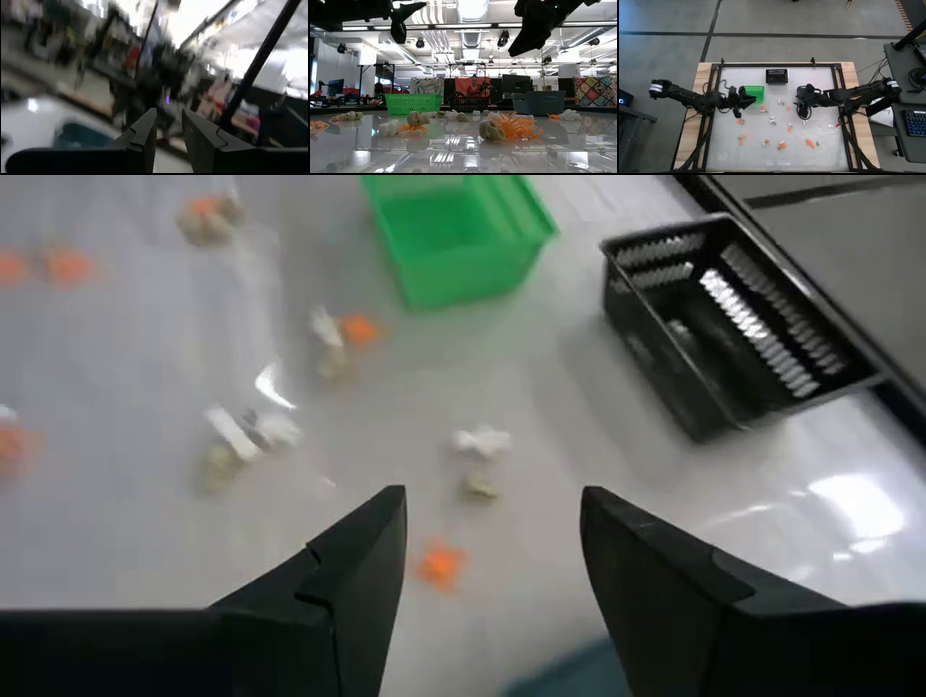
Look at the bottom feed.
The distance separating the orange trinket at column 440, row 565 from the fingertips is 16cm.
